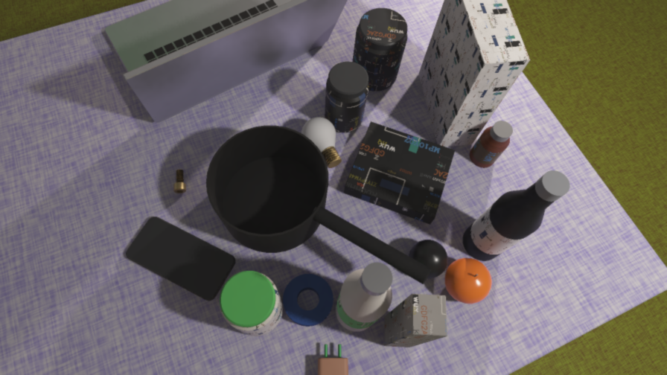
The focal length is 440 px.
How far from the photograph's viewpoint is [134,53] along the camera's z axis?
2.593 feet

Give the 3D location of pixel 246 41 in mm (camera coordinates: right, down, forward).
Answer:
(-123, -206, 621)

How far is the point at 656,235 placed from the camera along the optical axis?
5.651 ft

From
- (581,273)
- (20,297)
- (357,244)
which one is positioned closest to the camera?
(357,244)

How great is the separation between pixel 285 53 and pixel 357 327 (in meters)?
0.47

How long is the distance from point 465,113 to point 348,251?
27.3cm

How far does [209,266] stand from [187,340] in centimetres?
10.5

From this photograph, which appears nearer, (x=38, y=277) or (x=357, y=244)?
(x=357, y=244)

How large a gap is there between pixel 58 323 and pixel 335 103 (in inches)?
19.93

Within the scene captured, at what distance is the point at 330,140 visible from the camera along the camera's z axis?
2.301 ft

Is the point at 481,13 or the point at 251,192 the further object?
the point at 251,192

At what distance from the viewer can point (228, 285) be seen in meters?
0.54

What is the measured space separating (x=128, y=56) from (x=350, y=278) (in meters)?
0.58

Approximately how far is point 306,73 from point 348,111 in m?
0.16

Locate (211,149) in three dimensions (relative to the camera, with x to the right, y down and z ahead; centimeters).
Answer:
(-20.4, -6.4, 73.5)

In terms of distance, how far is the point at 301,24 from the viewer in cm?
67.4

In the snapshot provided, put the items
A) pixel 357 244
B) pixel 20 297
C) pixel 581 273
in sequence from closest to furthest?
pixel 357 244, pixel 20 297, pixel 581 273

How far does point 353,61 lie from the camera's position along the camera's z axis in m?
0.76

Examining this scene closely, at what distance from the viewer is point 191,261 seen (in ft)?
2.14

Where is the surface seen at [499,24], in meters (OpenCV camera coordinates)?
(0.217, -0.214, 0.577)

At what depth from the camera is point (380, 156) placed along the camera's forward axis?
0.71 meters

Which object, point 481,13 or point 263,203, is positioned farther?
point 263,203

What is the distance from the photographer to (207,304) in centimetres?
63.6
